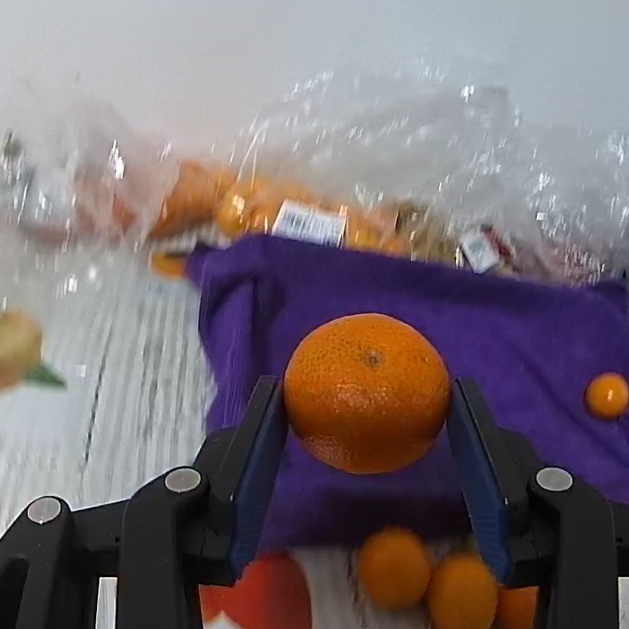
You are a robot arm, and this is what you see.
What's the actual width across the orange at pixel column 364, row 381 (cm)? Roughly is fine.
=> 4 centimetres
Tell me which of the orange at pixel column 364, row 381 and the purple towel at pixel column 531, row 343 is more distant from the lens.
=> The purple towel
